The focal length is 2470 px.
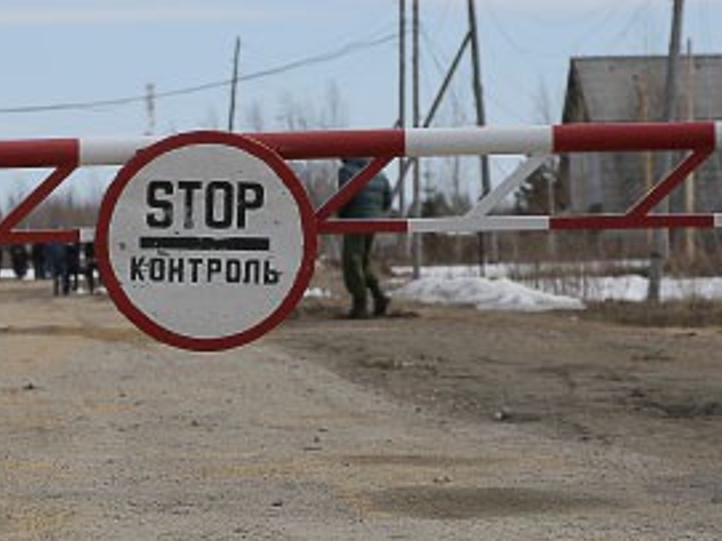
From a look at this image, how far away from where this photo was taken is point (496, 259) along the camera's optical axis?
7336 cm

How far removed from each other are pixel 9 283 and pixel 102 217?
180 feet

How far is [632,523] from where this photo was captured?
8.93 m

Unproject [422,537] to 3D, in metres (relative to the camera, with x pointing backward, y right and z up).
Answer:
(-8.47, 0.21, -0.91)

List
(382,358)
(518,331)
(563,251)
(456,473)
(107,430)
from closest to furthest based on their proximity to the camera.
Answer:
(456,473) → (107,430) → (382,358) → (518,331) → (563,251)

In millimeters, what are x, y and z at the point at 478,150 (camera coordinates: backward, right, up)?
(-10330, 487, 500)

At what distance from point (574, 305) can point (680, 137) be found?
24.8 meters

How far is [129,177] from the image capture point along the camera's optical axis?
9425mm

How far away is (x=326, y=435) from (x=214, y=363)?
5281 millimetres

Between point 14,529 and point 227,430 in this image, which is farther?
point 227,430

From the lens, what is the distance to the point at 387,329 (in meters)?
24.0

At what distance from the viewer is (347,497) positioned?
9653mm

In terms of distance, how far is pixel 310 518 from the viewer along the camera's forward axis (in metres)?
8.98

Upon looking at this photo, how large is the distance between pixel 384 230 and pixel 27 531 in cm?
249

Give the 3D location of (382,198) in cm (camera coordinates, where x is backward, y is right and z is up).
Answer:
(-2791, 24, 81)

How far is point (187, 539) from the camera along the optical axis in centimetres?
836

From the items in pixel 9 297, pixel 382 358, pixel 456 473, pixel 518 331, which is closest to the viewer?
pixel 456 473

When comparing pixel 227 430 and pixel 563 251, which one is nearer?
pixel 227 430

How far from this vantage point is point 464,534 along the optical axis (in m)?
8.56

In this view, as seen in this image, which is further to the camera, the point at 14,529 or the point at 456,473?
the point at 456,473

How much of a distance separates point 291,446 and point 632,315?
20712 mm

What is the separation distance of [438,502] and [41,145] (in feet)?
7.12

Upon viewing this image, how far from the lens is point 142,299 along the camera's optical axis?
9358mm
